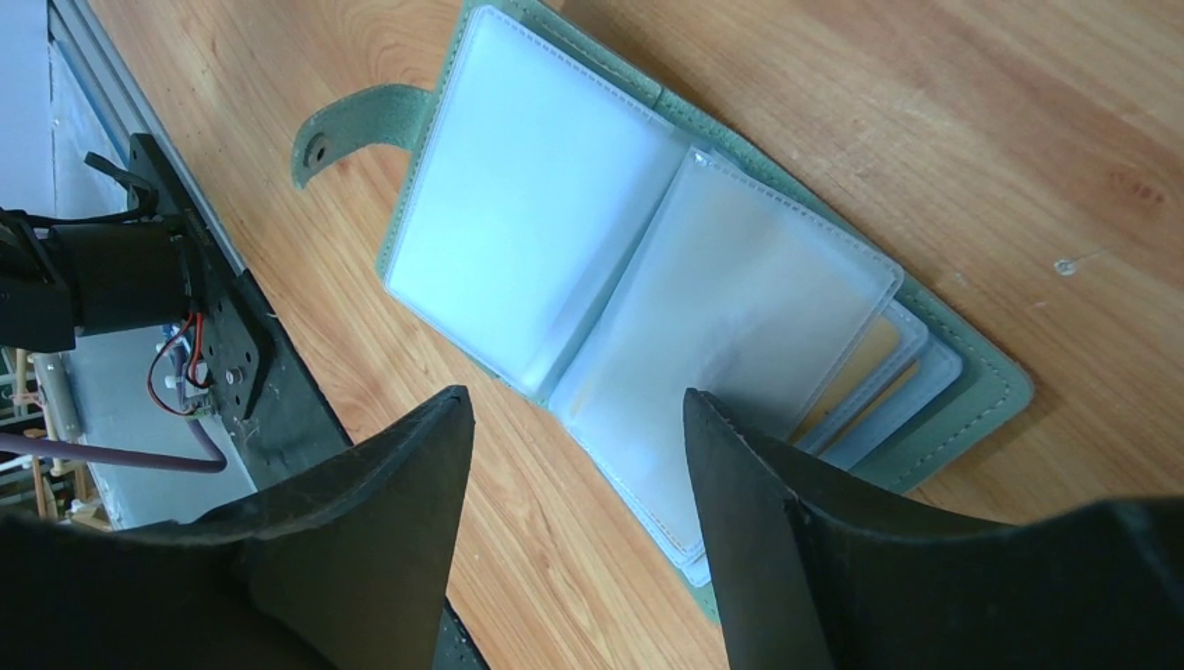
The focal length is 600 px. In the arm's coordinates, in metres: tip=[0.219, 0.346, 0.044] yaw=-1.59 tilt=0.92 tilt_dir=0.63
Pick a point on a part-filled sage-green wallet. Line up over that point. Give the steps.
Part-filled sage-green wallet: at (531, 210)
Going straight down, the gripper lands at: (609, 386)
Offset right in the picture: about -0.016 m
Offset up in the picture: about 0.048 m
Picture right, in the arm's axes = (cos(yaw), sin(yaw)) = (cos(-1.59), sin(-1.59)) = (-0.019, -1.000)
Picture up, in the arm's axes = (-sin(yaw), cos(yaw)) = (1.000, -0.019)
Move = offset right * picture right + offset up * picture up = -0.016 * (-0.019, -1.000) + 0.048 * (1.000, -0.019) = (0.048, 0.015) m
New position = tip + move = (0.219, 0.346) + (0.048, 0.015) = (0.267, 0.361) m
Length of the move = sqrt(0.048^2 + 0.015^2) = 0.050 m
Lined up before the move (within 0.02 m)? 0.050 >= 0.02, so no
